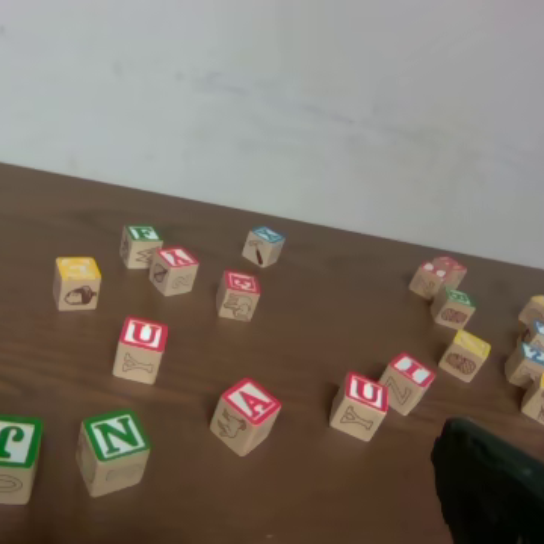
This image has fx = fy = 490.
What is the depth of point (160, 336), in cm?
33.6
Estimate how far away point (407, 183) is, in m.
0.639
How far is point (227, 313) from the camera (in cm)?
42.2
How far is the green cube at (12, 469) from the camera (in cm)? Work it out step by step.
Actual size ≈ 4.2 cm
Edge pixels: (12, 416), (12, 503)
Size in pixels = 503 - 416 = 87 px
Distance from the camera = focal length × actual size / size in pixels = 490 × 4.2 / 87 = 23.7 cm
